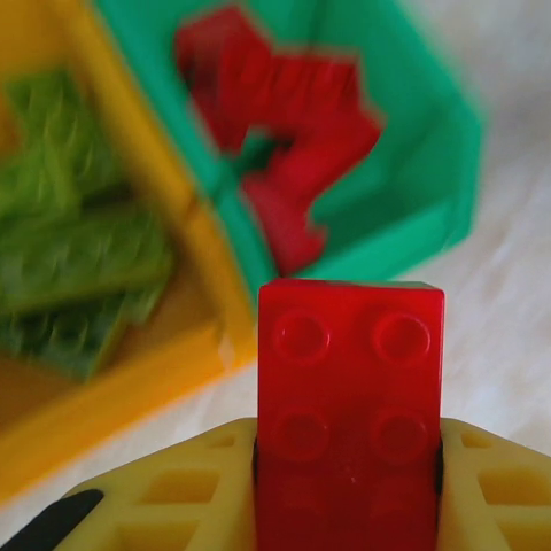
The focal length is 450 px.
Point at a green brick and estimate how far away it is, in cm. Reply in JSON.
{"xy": [115, 251], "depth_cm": 18.9}
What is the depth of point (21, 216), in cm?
18.4
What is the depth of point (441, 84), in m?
0.192
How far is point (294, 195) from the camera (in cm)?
21.2
